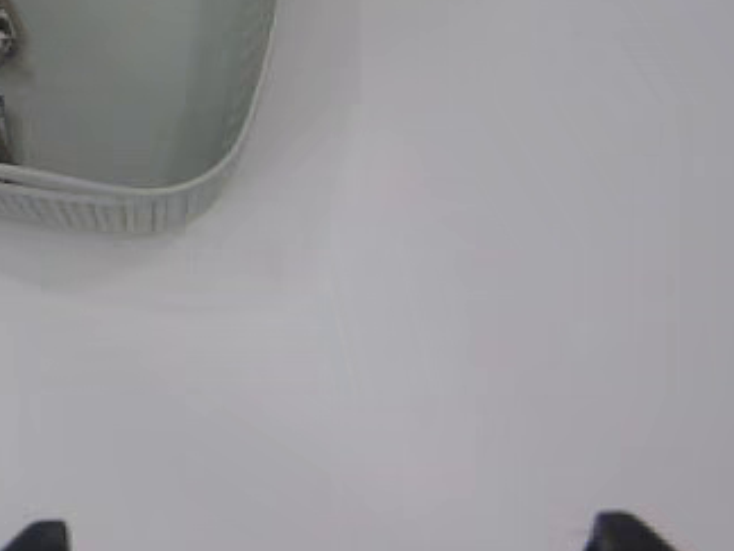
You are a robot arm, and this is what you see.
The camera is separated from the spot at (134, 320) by 45.8 centimetres.
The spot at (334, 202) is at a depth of 48.4 centimetres.
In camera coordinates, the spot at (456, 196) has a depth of 49.3 centimetres.
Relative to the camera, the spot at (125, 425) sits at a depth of 44.6 centimetres.
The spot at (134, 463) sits 44.2 centimetres from the camera.
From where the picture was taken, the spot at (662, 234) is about 50.2 centimetres away.
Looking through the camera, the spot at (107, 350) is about 45.3 centimetres away.
